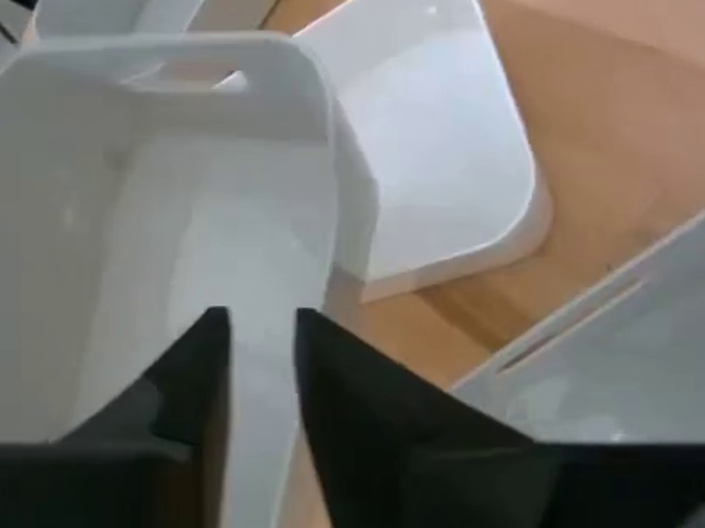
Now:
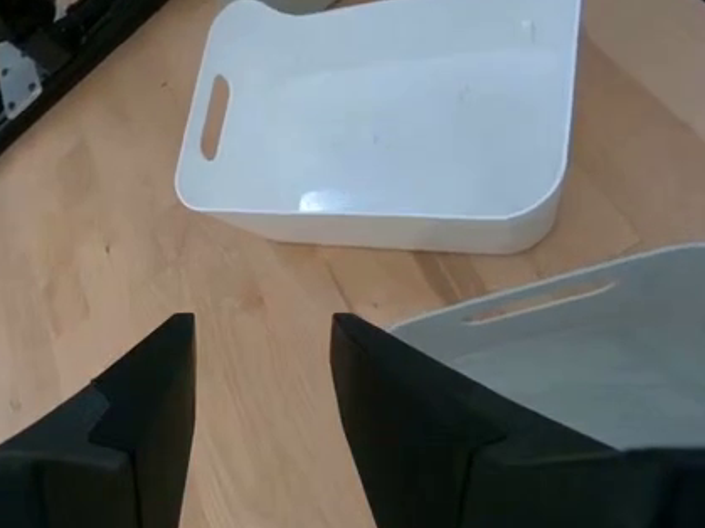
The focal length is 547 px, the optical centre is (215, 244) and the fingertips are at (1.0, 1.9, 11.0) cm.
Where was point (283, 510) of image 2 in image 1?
out of view
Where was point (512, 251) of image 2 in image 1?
[523, 254]
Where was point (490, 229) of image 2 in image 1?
[483, 253]
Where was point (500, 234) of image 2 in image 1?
[502, 248]
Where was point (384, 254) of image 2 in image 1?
[390, 305]
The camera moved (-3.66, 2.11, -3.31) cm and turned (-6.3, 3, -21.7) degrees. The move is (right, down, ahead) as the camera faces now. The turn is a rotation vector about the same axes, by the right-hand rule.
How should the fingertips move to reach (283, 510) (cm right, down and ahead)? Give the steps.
Same point in image 1: out of view, so can't triangulate
Estimated depth ≈ 30.7 cm
Right of the camera ≈ 3.9 cm
Down from the camera ≈ 15.1 cm
Offset = (right, down, depth) − fingertips = (3.9, 15.1, 30.7) − (1.0, 1.9, 11.0) = (2.9, 13.2, 19.7) cm
Would the fingertips close on that exact spot? no
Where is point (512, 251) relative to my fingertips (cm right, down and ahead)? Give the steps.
Same point in image 1: (523, 254)
Lens distortion: small
Corrected for the turn = (523, 254) rotated by (6.3, -3, 21.7) degrees = (472, 300)
Parallax in y = 300 − 251 = 49 px
Pixels from centre = 300 − 244 = 56 px
Depth = (focal length × move down − pixels from centre × move ahead) / parallax = (547 × 2.11 − 56 × (-3.31)) / 49 = (1154.17 − (-185.36)) / 49 = 1339.53 / 49 = 27.3 cm
Right of the camera ≈ 15.0 cm
Down from the camera ≈ 0.4 cm
Offset = (right, down, depth) − fingertips = (15.0, 0.4, 27.3) − (1.0, 1.9, 11.0) = (14.0, -1.5, 16.3) cm
Would the fingertips close on that exact spot? no
